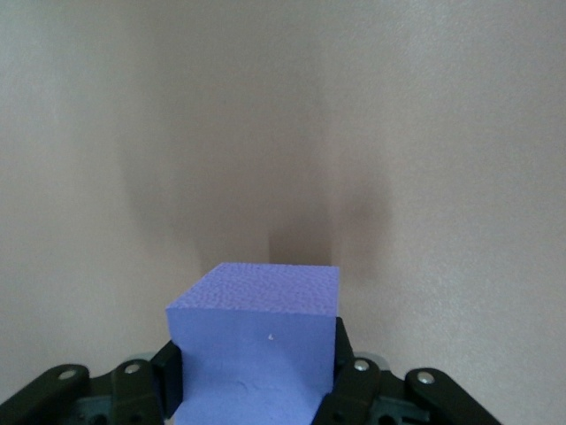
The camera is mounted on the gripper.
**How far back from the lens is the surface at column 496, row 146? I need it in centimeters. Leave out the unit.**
16.0

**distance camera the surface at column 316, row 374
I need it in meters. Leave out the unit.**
0.114

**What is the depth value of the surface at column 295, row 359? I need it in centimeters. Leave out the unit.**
11.4

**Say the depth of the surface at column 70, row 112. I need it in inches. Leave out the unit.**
8.1

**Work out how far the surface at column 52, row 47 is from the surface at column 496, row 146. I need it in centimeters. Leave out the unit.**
25.1

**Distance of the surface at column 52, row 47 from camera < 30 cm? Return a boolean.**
true

